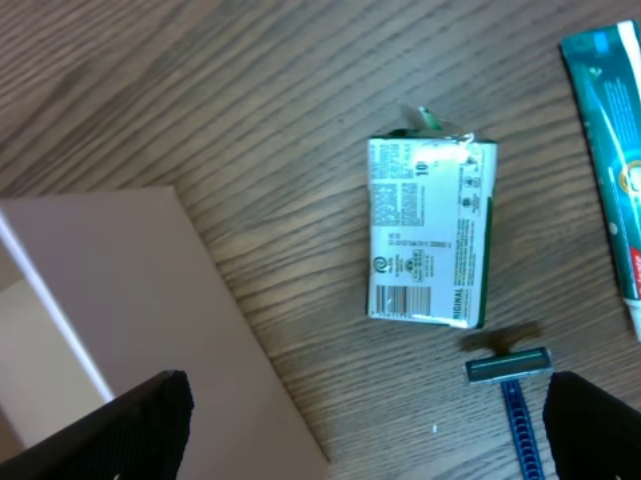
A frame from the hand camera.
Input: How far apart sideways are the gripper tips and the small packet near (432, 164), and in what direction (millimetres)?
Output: right: 31 mm
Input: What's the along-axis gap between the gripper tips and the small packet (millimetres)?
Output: 115 mm
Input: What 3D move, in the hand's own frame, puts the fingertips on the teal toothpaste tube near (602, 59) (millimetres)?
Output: right: 108 mm / up: 64 mm / forward: 137 mm
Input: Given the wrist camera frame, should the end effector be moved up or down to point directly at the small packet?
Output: up
